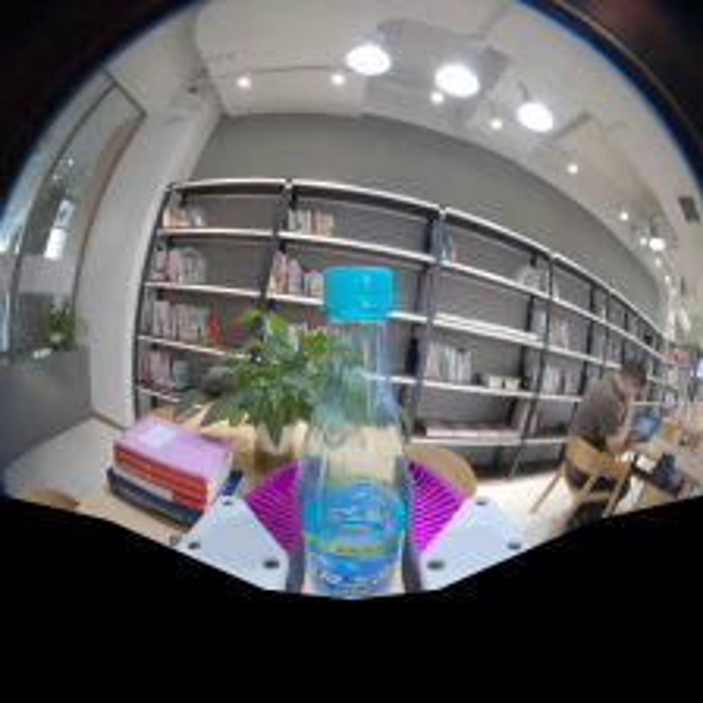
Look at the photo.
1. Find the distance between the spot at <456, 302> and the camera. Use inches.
80.5 inches.
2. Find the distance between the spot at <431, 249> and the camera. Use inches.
76.2 inches.
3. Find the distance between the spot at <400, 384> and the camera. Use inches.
80.2 inches.
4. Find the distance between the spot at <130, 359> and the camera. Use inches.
64.9 inches.
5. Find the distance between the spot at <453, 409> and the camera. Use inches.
85.6 inches.
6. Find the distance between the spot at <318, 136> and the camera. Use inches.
73.8 inches.
